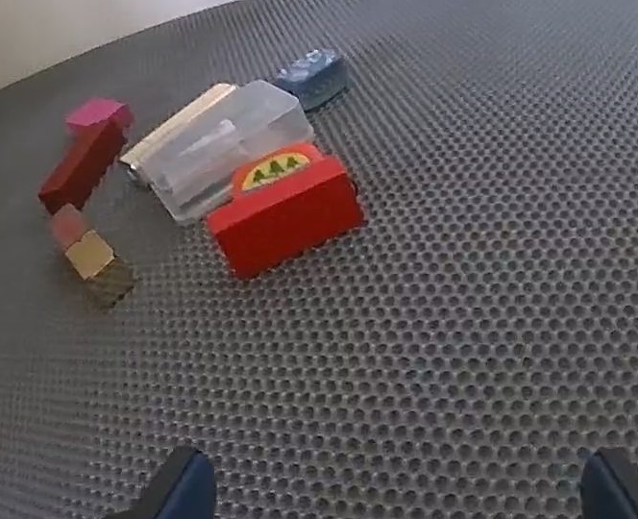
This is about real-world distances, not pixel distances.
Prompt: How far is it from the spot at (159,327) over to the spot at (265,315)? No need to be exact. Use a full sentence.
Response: From the spot at (159,327) to the spot at (265,315) it is 48 mm.

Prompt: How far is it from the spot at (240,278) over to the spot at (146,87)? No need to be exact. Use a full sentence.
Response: From the spot at (240,278) to the spot at (146,87) it is 246 mm.

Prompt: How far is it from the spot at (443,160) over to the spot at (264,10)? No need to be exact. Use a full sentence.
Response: From the spot at (443,160) to the spot at (264,10) it is 280 mm.

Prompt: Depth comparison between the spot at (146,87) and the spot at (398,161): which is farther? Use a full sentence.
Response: Comparing the spot at (398,161) and the spot at (146,87), the more distant object is the spot at (146,87).

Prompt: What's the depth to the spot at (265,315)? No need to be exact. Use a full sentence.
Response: The depth at the spot at (265,315) is 220 mm.

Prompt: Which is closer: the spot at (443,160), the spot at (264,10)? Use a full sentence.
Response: Between the spot at (443,160) and the spot at (264,10), the one more in the foreground is the spot at (443,160).

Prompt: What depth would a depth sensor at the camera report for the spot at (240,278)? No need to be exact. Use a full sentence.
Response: The distance from the camera to the spot at (240,278) comes out to 237 mm.

